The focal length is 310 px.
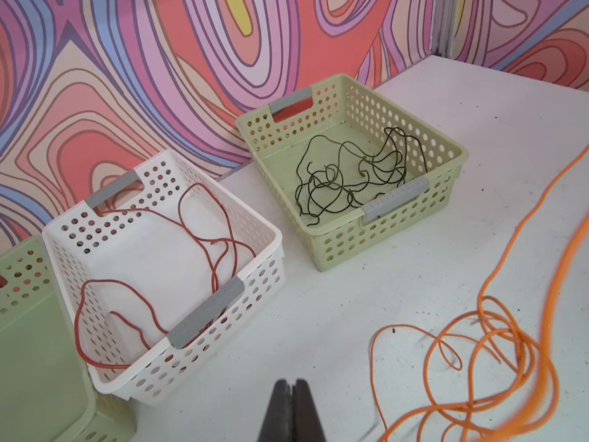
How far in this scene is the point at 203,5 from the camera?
461 millimetres

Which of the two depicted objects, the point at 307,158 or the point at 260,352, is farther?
the point at 307,158

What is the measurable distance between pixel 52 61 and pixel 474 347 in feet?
1.910

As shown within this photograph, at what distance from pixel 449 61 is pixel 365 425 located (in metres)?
0.685

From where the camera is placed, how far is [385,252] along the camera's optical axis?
39.1 cm

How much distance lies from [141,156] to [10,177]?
0.564 feet

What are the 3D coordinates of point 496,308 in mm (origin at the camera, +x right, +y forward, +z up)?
(205, 322, -84)

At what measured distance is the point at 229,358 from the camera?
1.119ft

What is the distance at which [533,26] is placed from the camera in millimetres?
590

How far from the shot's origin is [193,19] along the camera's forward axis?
0.463 meters

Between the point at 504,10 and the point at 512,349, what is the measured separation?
625mm

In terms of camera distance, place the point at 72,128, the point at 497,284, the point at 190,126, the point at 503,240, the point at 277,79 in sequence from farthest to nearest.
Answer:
the point at 277,79 > the point at 190,126 > the point at 72,128 > the point at 503,240 > the point at 497,284

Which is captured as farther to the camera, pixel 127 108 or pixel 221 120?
pixel 221 120

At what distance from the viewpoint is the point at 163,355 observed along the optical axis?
0.283 meters

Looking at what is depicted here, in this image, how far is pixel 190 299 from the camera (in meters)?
0.399

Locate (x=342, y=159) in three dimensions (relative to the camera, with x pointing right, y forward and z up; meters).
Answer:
(0.080, 0.523, 0.095)

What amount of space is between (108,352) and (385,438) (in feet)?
0.916

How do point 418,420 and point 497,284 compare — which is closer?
point 418,420

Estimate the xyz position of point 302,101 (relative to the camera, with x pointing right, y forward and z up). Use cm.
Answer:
(1.3, 55.6, 19.8)

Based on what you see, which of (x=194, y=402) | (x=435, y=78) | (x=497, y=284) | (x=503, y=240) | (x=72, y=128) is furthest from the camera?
(x=435, y=78)

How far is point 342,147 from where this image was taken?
546 millimetres

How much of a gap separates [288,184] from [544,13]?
0.545 meters

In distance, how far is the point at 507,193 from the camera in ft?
1.362
